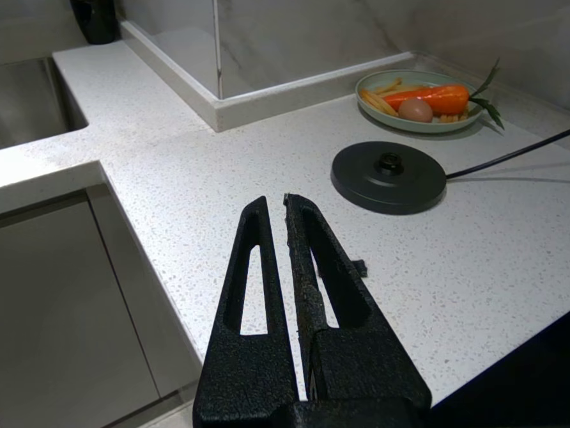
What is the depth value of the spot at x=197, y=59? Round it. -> About 0.62 metres from the camera.
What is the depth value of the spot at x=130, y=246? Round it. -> About 0.69 metres from the camera.
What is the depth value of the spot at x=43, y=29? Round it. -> About 0.89 metres from the camera.
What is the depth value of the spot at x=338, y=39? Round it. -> About 0.67 metres from the camera.
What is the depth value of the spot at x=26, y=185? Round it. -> About 0.52 metres from the camera.
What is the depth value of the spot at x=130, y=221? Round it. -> About 0.46 metres from the camera.
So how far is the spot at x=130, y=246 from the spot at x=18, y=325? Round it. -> 0.23 metres or so.
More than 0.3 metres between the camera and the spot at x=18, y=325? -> yes
